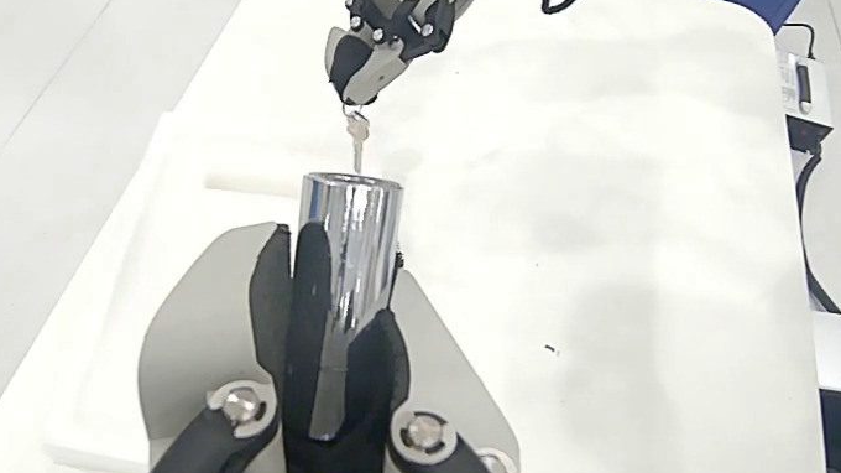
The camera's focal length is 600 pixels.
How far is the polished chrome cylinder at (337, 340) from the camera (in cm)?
12.0
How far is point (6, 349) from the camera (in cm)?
111.6
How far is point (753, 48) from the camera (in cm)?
65.2
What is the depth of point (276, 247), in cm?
12.6
